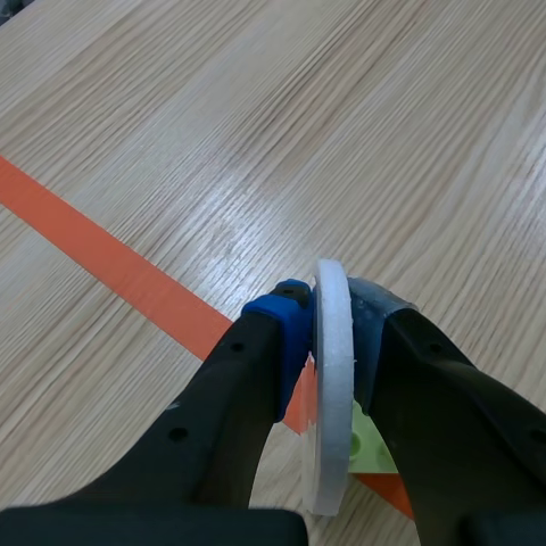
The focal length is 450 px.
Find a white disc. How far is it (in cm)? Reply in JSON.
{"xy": [328, 404], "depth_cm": 9.4}
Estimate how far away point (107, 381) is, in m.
0.188
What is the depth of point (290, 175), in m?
0.218
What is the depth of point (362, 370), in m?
0.114
